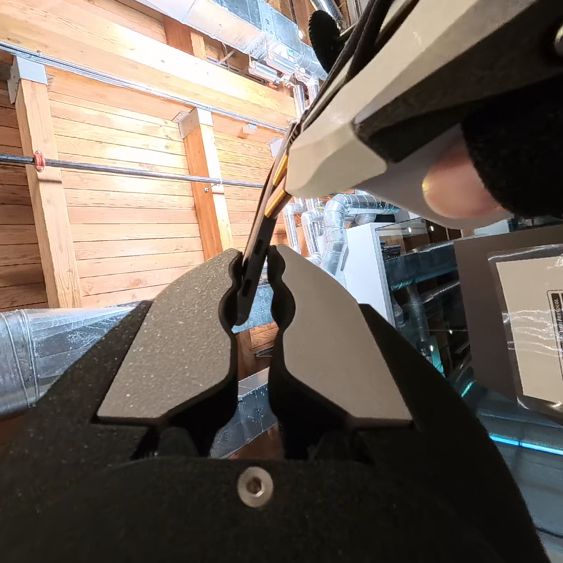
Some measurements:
camera distance: the spot at pixel (252, 77) less than the spot at pixel (128, 62)?
A) Yes B) No
-> B
distance camera the spot at pixel (160, 130)
A) 1.2 m B) 2.6 m C) 5.7 m
-> B
Give the depth of the spot at pixel (276, 109) relative to the camera.
A) 6.3 m B) 2.9 m
-> B
Depth reading at the spot at pixel (541, 505)?
A) 5.4 m B) 1.8 m C) 3.7 m D) 2.6 m
-> C
